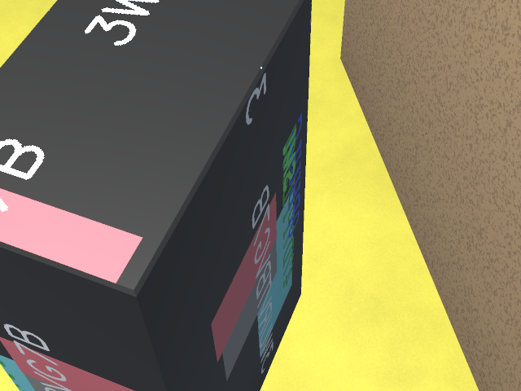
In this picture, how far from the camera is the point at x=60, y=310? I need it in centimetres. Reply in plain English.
That's 16.4 cm.

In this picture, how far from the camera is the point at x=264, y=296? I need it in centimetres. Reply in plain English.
That's 25.1 cm.

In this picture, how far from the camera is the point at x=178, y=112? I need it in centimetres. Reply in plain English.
That's 16.7 cm.

